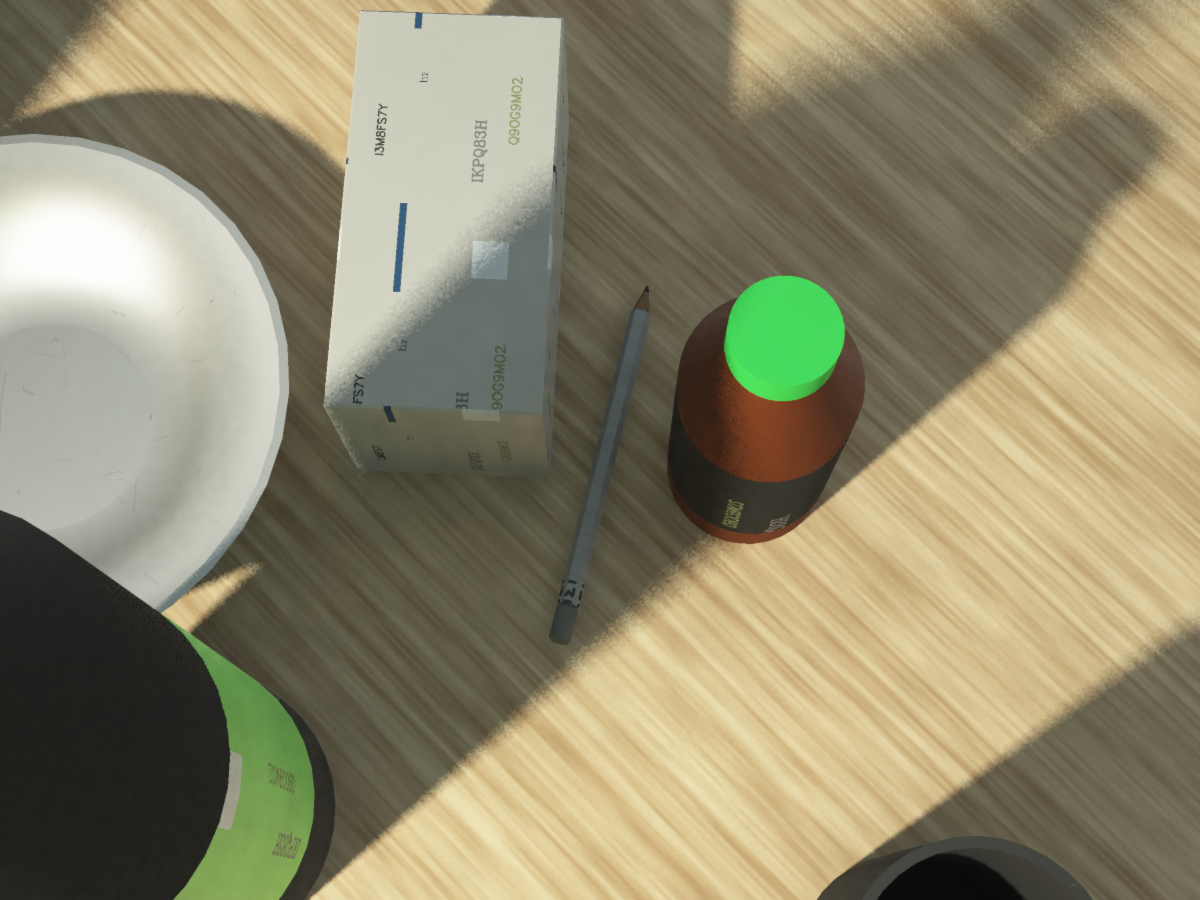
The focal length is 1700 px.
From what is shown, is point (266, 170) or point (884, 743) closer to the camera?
point (884, 743)

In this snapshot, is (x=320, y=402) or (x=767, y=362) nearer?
(x=767, y=362)

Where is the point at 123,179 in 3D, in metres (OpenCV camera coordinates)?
(-0.157, -0.089, 0.559)

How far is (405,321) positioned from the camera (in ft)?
1.647

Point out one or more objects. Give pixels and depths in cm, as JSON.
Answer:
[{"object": "bottle", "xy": [762, 410], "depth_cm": 45.1}, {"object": "pencil", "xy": [601, 472], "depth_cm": 55.7}]

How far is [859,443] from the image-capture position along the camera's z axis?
566 millimetres

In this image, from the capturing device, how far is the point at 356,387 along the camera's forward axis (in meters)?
0.496

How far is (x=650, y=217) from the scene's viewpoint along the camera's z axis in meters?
0.589

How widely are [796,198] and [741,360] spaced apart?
0.173 m

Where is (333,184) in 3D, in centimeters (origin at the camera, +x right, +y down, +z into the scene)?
(-9.3, -9.3, 59.3)

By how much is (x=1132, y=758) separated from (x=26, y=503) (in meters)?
0.366

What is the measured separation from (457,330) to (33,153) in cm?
16.5

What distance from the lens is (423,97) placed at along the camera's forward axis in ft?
1.712

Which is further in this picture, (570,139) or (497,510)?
(570,139)

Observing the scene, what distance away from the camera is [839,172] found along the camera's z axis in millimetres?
593

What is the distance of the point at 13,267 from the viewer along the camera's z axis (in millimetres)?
575

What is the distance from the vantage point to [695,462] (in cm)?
49.6

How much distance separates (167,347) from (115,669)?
0.917ft
